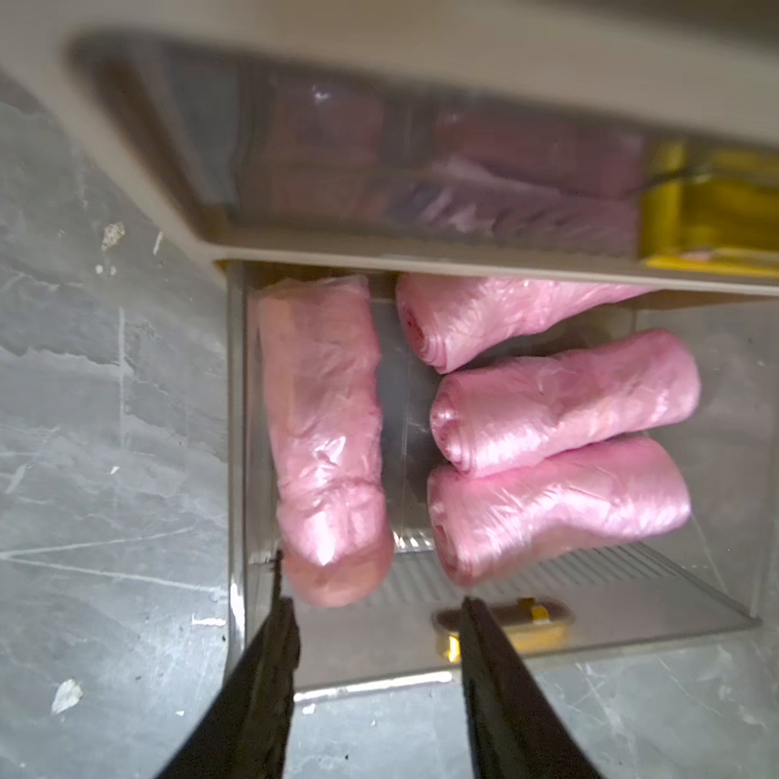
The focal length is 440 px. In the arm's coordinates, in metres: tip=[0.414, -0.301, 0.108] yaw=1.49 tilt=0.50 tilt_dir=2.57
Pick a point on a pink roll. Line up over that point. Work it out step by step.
Pink roll: pixel (523, 409)
Going straight down, the gripper lands at: (338, 538)
Gap right in the image ≈ 0.063 m
Gap up in the image ≈ 0.037 m
Image right, in the arm's axes = (cos(yaw), sin(yaw)) = (cos(1.49), sin(1.49)) = (0.081, 0.997)
Image up, in the arm's axes = (-sin(yaw), cos(yaw)) = (-0.997, 0.081)
Move = gap right × image right + gap up × image up = 0.063 × (0.081, 0.997) + 0.037 × (-0.997, 0.081) = (-0.032, 0.066) m
New position = tip + move = (0.414, -0.301) + (-0.032, 0.066) = (0.382, -0.235) m
Length of the move = √((-0.032)² + 0.066²) = 0.073 m
Lined up before moving (within 0.02 m)? 0.073 ≥ 0.02, so no
